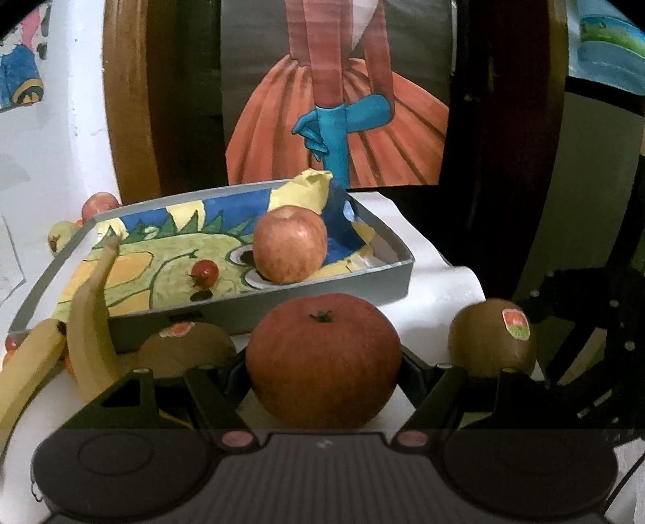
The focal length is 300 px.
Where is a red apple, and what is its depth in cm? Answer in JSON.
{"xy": [323, 359], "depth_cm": 10.9}
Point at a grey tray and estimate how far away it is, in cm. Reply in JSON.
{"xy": [381, 284], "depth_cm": 21.8}
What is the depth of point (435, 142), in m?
0.75
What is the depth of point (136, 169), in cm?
40.0
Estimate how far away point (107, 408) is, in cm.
6.3
